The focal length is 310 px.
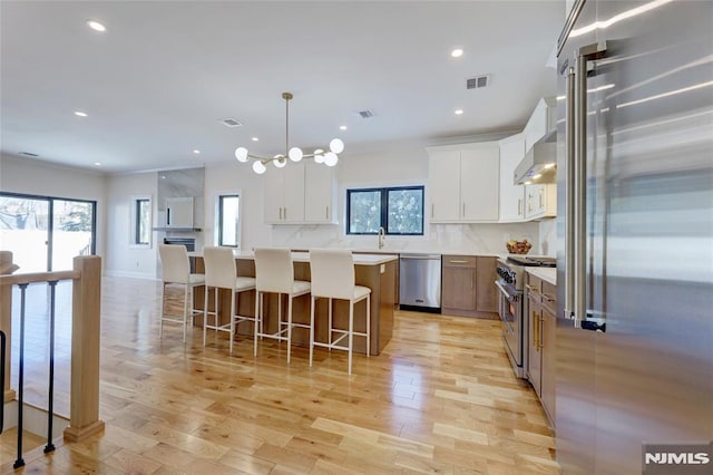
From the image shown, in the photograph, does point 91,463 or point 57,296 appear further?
point 57,296

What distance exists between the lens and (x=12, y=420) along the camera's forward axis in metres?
2.16

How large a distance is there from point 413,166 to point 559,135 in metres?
4.15

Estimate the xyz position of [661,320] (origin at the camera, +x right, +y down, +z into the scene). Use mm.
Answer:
(634, 173, 647)

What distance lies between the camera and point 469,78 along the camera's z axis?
3238 millimetres

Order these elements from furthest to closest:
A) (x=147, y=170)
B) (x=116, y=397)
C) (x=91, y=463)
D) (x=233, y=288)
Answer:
1. (x=147, y=170)
2. (x=233, y=288)
3. (x=116, y=397)
4. (x=91, y=463)

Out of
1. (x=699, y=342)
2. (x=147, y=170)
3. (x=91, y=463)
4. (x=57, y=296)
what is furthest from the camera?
(x=147, y=170)

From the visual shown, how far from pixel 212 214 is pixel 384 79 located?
546 centimetres

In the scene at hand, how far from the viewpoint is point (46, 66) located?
3.07 metres

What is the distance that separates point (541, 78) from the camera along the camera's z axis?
3223 millimetres

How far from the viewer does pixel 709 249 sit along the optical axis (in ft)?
1.68

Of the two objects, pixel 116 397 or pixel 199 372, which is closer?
pixel 116 397

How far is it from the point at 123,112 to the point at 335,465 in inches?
195

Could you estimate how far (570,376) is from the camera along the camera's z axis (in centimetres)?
119

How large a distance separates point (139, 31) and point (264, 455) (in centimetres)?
320

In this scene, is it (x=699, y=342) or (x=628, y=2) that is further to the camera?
(x=628, y=2)

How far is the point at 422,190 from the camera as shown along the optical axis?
5.44 metres

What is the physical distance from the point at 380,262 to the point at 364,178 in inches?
122

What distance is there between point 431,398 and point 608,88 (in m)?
2.06

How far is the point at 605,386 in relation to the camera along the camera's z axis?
2.96ft

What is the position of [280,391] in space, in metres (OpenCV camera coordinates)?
(-0.56, 1.13, 2.28)

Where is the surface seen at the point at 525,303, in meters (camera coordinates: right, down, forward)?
(1.30, 0.51, 2.40)

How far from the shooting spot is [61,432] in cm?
203
